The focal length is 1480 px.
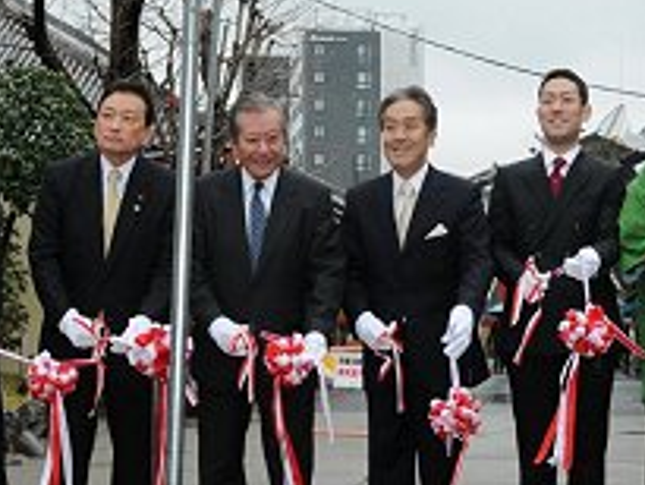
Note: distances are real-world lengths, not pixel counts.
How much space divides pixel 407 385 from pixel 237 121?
1.06 m

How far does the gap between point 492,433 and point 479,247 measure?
877cm

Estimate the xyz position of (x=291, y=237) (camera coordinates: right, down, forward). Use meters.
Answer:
(-0.11, -0.02, 5.01)

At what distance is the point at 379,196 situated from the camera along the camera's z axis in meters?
5.15

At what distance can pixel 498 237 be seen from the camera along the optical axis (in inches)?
202

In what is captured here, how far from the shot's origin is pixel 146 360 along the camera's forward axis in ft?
15.5

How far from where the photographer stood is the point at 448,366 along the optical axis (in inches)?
194

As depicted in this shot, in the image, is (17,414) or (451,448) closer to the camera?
(451,448)

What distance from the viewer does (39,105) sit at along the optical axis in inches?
559

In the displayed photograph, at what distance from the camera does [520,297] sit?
193 inches

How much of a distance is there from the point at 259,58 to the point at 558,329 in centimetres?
1695

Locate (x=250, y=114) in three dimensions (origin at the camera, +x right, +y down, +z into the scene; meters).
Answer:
(-0.25, -0.43, 5.00)

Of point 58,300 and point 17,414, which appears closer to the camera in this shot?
point 58,300

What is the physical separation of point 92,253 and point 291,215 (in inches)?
27.4

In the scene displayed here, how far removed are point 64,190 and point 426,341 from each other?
1.37m

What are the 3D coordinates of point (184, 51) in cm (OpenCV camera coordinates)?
(-30, -41, 316)

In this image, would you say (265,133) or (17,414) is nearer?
(265,133)

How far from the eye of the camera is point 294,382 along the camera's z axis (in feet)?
15.9

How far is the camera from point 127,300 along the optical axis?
5031 mm

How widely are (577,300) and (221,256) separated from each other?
3.95 ft

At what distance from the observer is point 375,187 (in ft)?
17.1
